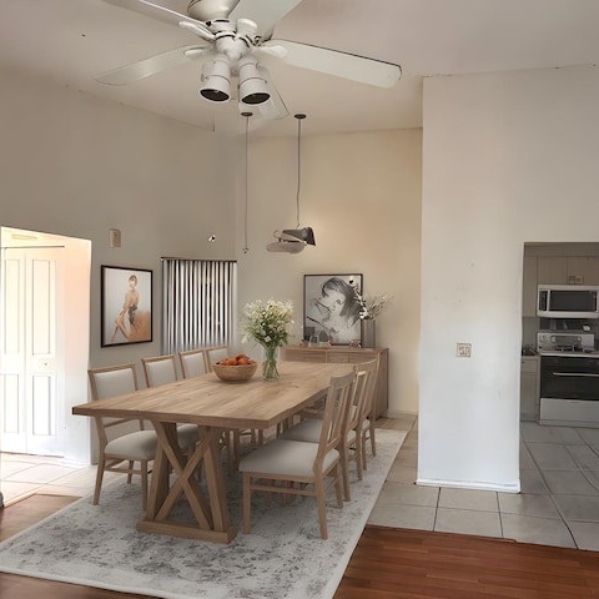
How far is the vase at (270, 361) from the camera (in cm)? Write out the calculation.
Endpoints: (271, 346), (270, 380)
Real span ≈ 26.1 cm
Apparent span = √((271 - 270)² + (380 - 346)²) = 34 px
Focal length ≈ 510 px
Depth = focal length · real span / apparent span = 510 · 26.1 / 34 = 391.5 cm
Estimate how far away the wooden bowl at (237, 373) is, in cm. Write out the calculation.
Endpoints: (212, 369), (257, 368)
Real span ≈ 33.0 cm
Apparent span = √((257 - 212)² + (369 - 368)²) = 45 px
Depth = focal length · real span / apparent span = 510 · 33.0 / 45 = 374.0 cm
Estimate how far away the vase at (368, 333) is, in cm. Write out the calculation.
Endpoints: (368, 317), (368, 348)
Real span ≈ 35.3 cm
Apparent span = 348 - 317 = 31 px
Depth = focal length · real span / apparent span = 510 · 35.3 / 31 = 580.7 cm
